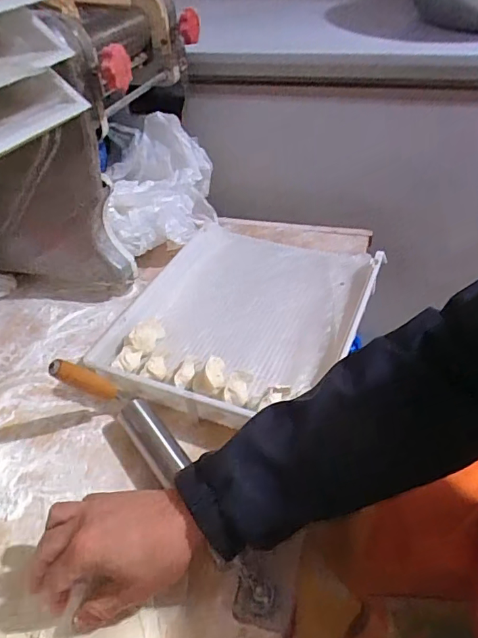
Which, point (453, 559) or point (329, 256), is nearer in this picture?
point (453, 559)

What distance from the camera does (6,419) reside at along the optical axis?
1.886 ft

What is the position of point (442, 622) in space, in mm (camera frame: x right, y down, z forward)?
(188, 280, 439)

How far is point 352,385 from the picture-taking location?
1.252 ft

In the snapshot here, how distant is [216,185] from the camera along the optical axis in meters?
1.010

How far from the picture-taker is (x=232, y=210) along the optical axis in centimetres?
109.9

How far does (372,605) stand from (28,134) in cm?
57.3

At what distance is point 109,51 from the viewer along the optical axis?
0.524 m

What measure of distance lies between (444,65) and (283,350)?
51.2 cm

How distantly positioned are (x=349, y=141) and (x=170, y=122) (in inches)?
12.24

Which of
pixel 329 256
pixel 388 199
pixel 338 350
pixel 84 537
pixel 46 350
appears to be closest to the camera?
pixel 84 537

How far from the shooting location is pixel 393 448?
0.382m

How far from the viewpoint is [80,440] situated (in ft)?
1.786

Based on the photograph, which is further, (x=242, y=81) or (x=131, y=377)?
(x=242, y=81)

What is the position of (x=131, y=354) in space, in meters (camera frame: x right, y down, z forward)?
(-0.133, 0.044, 0.595)

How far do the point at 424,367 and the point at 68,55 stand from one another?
0.438m

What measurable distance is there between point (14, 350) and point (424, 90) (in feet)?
2.390

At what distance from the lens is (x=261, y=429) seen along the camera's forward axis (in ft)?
1.244

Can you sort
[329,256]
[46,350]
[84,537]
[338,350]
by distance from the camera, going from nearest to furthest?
1. [84,537]
2. [338,350]
3. [46,350]
4. [329,256]

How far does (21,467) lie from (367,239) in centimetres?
62.5

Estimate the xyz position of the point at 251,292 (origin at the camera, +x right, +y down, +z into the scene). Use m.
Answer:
(0.019, -0.040, 0.721)

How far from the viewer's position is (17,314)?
0.733 meters
